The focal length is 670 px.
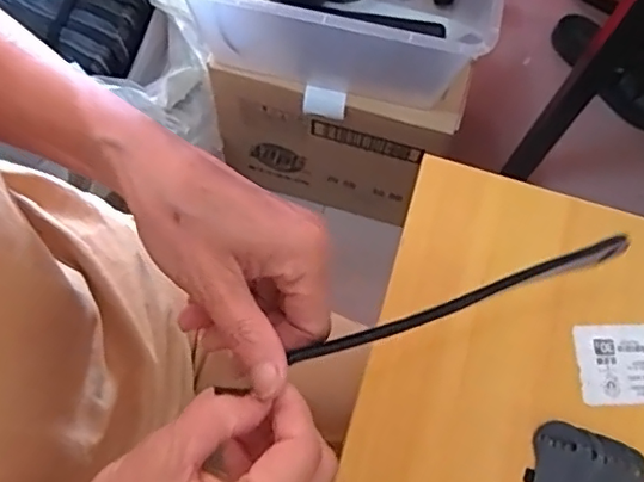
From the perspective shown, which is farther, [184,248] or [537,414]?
[537,414]

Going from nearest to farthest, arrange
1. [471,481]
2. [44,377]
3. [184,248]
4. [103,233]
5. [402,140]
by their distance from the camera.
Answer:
[184,248] < [44,377] < [471,481] < [103,233] < [402,140]

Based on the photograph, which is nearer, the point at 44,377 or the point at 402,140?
the point at 44,377

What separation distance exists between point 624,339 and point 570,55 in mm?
787

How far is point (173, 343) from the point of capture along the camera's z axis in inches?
18.24

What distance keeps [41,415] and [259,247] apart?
13.6cm

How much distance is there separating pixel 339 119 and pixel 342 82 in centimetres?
4.2

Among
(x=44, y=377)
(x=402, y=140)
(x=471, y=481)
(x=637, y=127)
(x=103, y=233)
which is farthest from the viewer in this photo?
(x=637, y=127)

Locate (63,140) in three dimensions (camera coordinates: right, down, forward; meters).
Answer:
(-0.119, -0.047, 0.306)

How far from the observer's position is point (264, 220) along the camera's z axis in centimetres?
27.1

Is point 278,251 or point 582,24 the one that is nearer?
point 278,251

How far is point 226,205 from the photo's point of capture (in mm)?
270

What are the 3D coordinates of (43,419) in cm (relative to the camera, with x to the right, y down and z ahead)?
(-12.9, 8.3, 30.9)

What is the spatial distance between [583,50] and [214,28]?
664 millimetres

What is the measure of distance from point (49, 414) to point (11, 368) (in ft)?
0.139

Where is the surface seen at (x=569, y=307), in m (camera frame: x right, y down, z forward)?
(0.158, 0.042, 0.426)

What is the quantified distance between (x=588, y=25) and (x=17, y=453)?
1.044 meters

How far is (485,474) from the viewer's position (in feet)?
1.297

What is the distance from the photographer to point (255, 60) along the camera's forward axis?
70.0 cm

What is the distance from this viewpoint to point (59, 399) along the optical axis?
320mm

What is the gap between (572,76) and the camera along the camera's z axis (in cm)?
106.4

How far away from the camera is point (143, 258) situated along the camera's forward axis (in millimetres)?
451

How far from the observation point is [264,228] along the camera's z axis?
269mm
